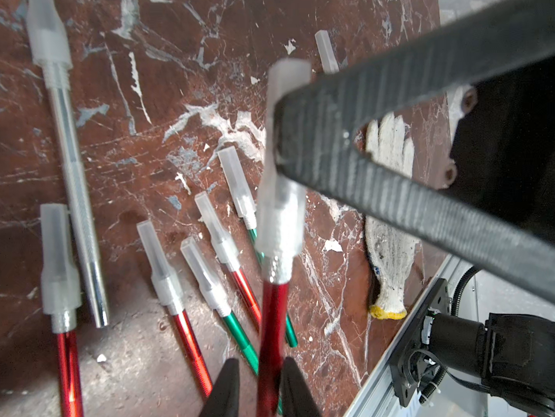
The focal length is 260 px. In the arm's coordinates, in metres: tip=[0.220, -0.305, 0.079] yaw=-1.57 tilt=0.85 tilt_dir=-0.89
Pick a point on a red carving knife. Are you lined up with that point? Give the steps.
Red carving knife: at (269, 333)
Going straight down, the gripper lands at: (187, 326)
Offset right in the picture ~ -0.012 m, ignoring height (the point only appears right of the landing spot because of the viewpoint)
Offset up in the picture ~ 0.021 m, ignoring height (the point only appears below the landing spot because of the viewpoint)
Picture right, in the arm's axes = (cos(yaw), sin(yaw)) = (cos(-1.57), sin(-1.57)) = (0.001, -1.000)
Picture up, in the arm's axes = (-sin(yaw), cos(yaw)) = (1.000, 0.001)
Move = offset right * picture right + offset up * picture up = -0.012 * (0.001, -1.000) + 0.021 * (1.000, 0.001) = (0.021, 0.012) m
New position = tip + move = (0.220, -0.305) + (0.021, 0.012) = (0.241, -0.293) m
Distance to move = sqrt(0.021**2 + 0.012**2) = 0.024 m
Lined up (within 0.02 m)? 0.024 >= 0.02, so no
